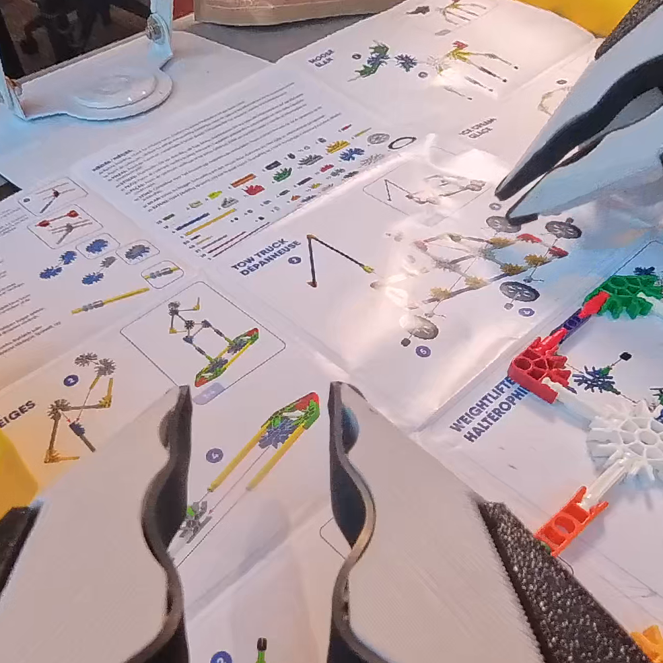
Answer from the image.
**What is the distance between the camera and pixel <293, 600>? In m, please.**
Roughly 0.167 m

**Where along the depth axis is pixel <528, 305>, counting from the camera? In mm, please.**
Roughly 280 mm

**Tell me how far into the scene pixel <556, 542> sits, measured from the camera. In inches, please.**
Roughly 7.3 in

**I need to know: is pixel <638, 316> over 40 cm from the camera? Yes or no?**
No

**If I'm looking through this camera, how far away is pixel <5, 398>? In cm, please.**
Roughly 22.7 cm

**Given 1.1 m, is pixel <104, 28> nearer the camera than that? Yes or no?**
No

